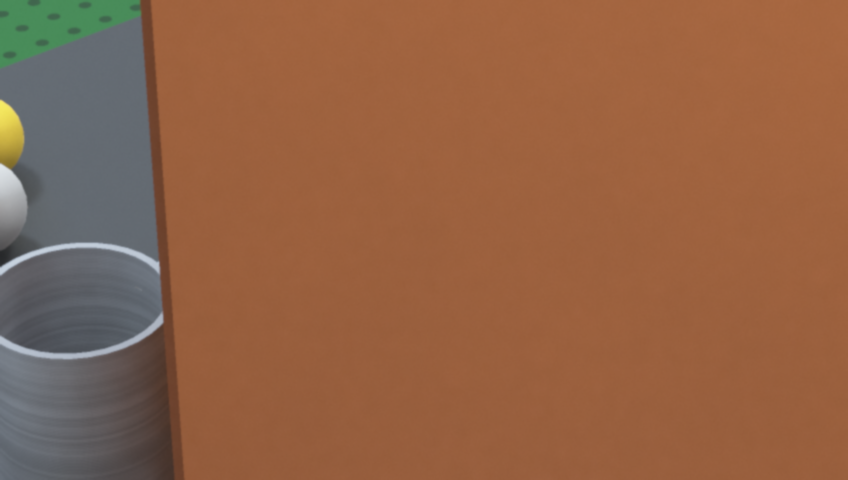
the mug at [85, 392] distance from lens (millimeters) = 891
pixel [587, 180] range from camera (millimeters) = 615
greater camera distance (pixel [148, 10], pixel [8, 252]) = pixel [8, 252]
pixel [18, 309] or pixel [833, 124] in front = pixel [833, 124]
Distance (pixel [587, 180], the mug at [85, 392]) (millimeters) = 327
